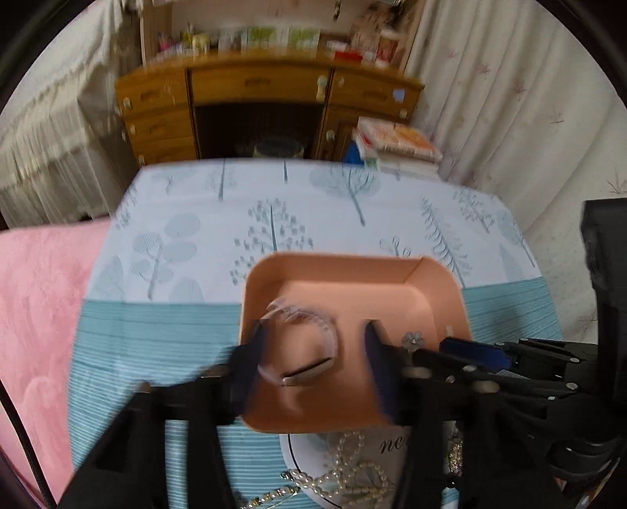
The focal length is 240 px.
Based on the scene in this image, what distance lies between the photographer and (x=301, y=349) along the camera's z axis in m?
0.186

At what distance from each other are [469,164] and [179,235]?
74.6 cm

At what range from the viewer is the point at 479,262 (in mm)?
267

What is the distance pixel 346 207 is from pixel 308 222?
0.055 m

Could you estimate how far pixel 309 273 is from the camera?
0.670ft

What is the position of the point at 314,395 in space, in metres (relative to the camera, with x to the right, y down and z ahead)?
(0.002, 0.100, 0.167)

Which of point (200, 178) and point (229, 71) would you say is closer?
point (200, 178)

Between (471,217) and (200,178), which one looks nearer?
(200,178)

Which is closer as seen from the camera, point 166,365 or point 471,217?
point 166,365

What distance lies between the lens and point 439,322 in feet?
0.656

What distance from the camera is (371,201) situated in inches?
11.53

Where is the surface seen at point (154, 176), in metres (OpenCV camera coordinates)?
(-0.226, -0.129, 0.276)

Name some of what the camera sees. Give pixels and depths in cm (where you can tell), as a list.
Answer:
- pink blanket (35,313)
- pearl necklace (345,466)
- wooden desk (267,97): 68.4 cm
- peach tray (443,290): 19.4 cm
- pale pink watch (310,345): 18.9 cm

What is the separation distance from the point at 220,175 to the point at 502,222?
46.8 cm

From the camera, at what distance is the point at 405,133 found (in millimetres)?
663

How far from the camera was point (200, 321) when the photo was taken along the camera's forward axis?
0.188m

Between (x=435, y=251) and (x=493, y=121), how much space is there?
1.737 ft

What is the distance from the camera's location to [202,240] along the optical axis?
230 millimetres
